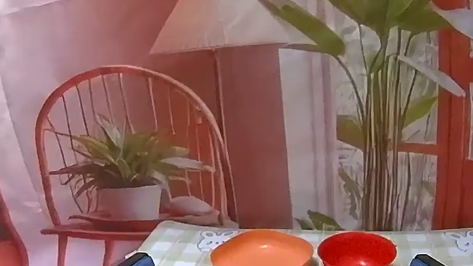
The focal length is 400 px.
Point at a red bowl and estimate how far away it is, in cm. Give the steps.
Position in the image: (357, 259)
Edges: (321, 261), (393, 261)
Size in the image = 393 - 321 = 72 px
True size ≈ 11.0 cm
Depth = focal length × true size / size in the image = 400 × 11.0 / 72 = 61.1 cm
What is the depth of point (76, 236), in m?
0.83
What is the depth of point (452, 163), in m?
0.70
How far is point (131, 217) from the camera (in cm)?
82.2
